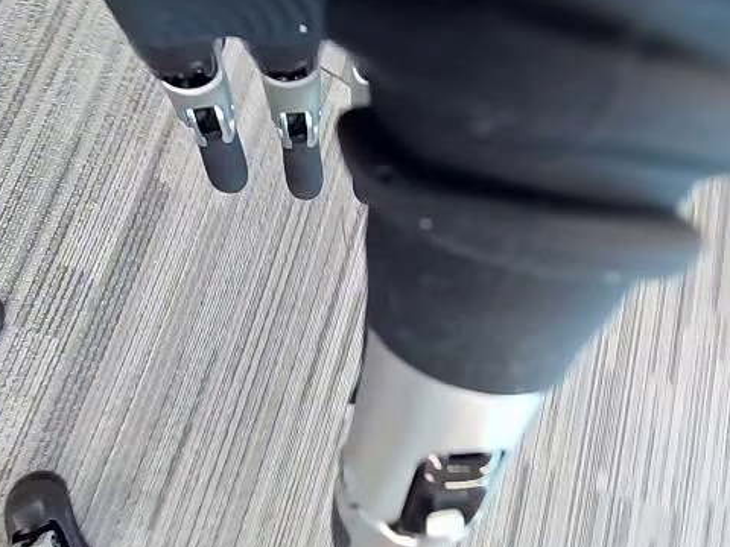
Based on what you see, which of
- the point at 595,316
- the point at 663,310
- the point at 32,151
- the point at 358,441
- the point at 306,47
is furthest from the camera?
the point at 663,310

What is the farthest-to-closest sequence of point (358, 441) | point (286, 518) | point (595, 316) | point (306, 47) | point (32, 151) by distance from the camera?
point (286, 518) > point (32, 151) > point (306, 47) > point (358, 441) > point (595, 316)

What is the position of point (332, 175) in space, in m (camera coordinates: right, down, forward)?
(-0.048, -0.146, 0.682)

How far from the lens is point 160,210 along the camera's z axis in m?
0.572

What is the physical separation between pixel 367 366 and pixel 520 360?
2.3 centimetres

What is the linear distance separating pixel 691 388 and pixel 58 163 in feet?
4.001

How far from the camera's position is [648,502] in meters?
0.924

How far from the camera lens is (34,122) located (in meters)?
0.521

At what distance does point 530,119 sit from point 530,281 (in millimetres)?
16

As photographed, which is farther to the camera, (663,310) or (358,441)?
(663,310)

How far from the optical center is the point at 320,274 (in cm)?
66.2

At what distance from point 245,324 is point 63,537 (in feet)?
0.946

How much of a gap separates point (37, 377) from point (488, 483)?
1.890 feet

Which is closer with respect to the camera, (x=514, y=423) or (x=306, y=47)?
(x=514, y=423)

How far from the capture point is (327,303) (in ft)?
2.178

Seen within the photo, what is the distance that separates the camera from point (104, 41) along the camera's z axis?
55.8cm

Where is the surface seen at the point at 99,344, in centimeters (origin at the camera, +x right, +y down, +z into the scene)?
(-31.0, 8.2, 53.3)

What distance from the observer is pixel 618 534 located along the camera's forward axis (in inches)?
34.66

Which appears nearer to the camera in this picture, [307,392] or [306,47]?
[306,47]

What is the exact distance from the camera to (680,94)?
0.041 m

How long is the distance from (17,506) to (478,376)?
587 mm

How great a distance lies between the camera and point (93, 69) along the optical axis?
0.550 meters

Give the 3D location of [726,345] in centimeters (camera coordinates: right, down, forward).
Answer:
(83.8, 16.8, 108.3)
